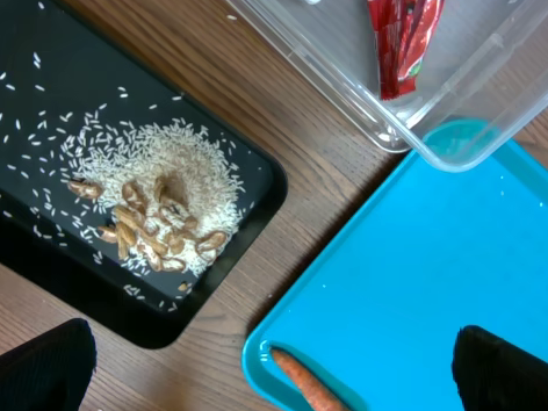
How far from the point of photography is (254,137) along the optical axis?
301 millimetres

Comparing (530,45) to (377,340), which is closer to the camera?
(530,45)

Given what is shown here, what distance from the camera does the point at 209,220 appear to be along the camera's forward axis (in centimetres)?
30.6

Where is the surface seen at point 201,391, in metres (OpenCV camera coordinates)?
(-0.070, 0.179, 0.361)

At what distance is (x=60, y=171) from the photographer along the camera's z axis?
11.87 inches

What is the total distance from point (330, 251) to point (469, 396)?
0.763 feet

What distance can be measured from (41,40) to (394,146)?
0.918 ft

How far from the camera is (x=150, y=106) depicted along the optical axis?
29.0 centimetres

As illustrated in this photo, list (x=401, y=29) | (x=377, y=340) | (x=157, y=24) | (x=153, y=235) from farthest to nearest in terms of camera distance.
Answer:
(x=377, y=340) > (x=153, y=235) > (x=157, y=24) > (x=401, y=29)

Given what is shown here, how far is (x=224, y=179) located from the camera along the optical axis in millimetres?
304

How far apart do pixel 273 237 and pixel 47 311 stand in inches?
8.47

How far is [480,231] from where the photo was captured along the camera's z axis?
32.0 cm

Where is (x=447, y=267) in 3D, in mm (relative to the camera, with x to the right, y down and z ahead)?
(152, 54, 328)

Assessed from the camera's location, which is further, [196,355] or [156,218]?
[196,355]

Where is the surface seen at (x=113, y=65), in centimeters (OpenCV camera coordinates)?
(-12.1, -10.5, 28.3)

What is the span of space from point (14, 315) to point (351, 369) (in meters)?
0.312

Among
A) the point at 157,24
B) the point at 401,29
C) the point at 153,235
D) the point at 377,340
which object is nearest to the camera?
the point at 401,29

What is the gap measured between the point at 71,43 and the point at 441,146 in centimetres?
29.5

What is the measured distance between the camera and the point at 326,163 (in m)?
0.307

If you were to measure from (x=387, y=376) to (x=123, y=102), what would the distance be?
33.5 cm

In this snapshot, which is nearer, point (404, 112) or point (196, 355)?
point (404, 112)

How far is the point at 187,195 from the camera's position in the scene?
0.975ft

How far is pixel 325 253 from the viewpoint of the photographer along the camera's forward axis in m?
0.315
